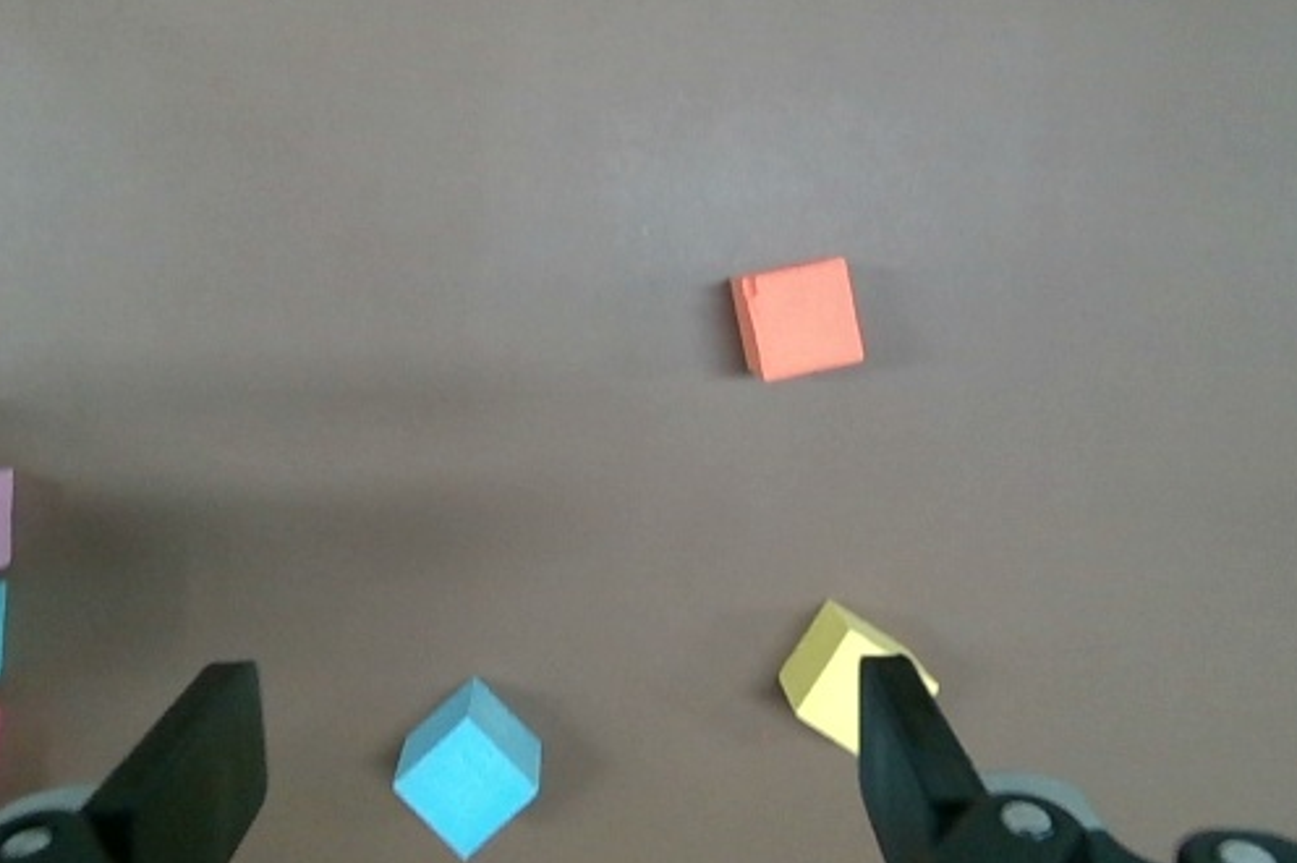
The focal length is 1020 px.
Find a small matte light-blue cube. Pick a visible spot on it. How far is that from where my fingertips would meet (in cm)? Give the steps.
Where the fingertips would meet: pixel (564, 670), depth ≈ 16.4 cm
Small matte light-blue cube: pixel (471, 767), depth ≈ 57.5 cm
Forward = object depth − fingertip depth = 57.5 − 16.4 = 41.1 cm
Right of the fingertips ≈ -8.0 cm
Down from the fingertips ≈ 20.6 cm
Straight-line distance = √(forward² + right² + down²) = √(41.1² + (-8.0)² + 20.6²) = 46.7 cm
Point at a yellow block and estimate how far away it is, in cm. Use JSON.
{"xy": [819, 676], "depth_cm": 58.6}
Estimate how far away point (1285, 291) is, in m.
0.65
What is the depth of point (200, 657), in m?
0.62
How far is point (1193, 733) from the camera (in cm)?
65.4
